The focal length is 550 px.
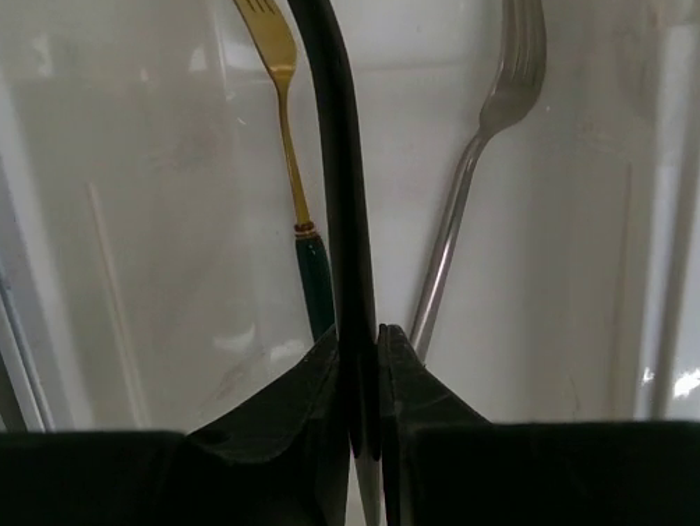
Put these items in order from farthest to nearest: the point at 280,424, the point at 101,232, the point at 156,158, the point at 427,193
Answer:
the point at 427,193 → the point at 156,158 → the point at 101,232 → the point at 280,424

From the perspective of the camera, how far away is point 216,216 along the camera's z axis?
0.197 m

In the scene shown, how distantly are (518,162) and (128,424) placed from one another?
143 millimetres

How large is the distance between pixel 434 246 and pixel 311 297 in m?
0.049

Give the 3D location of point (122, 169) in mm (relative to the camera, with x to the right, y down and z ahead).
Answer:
(-62, -25, 152)

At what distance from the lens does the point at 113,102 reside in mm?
149

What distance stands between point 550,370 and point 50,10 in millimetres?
187

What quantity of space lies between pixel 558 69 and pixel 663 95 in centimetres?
8.8

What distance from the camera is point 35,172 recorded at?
126mm

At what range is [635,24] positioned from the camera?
10.0 centimetres

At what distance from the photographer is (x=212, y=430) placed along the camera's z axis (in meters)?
0.078

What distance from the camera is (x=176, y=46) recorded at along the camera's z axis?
17.5 cm

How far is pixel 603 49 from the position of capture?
15.1cm

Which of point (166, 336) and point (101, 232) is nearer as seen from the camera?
point (101, 232)

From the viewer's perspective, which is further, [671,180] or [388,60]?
[388,60]

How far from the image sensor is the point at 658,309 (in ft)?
0.315

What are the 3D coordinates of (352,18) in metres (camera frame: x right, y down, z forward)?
(0.001, -0.080, 0.180)

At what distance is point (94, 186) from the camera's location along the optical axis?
5.60 inches

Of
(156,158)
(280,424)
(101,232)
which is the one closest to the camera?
(280,424)

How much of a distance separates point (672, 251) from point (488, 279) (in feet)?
0.339

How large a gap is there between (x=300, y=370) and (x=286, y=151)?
11.2 centimetres

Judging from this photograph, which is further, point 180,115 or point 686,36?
point 180,115

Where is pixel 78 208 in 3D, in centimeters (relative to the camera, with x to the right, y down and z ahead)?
(-6.6, -1.3, 13.8)
